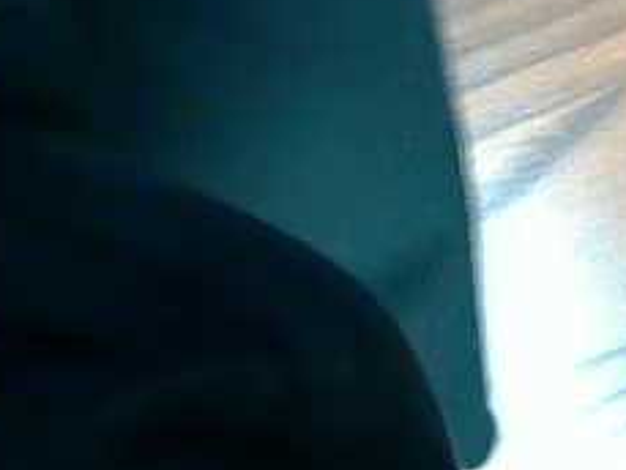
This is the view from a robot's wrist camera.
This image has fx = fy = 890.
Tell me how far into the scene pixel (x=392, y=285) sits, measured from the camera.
About 21.7 centimetres
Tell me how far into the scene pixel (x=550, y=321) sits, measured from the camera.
About 23.1 centimetres
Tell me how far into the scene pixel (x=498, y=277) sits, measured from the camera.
About 22.5 centimetres
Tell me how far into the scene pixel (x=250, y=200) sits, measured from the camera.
About 20.4 centimetres
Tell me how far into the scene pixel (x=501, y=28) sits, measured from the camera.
About 20.6 centimetres
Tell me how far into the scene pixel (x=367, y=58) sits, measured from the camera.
About 20.1 centimetres
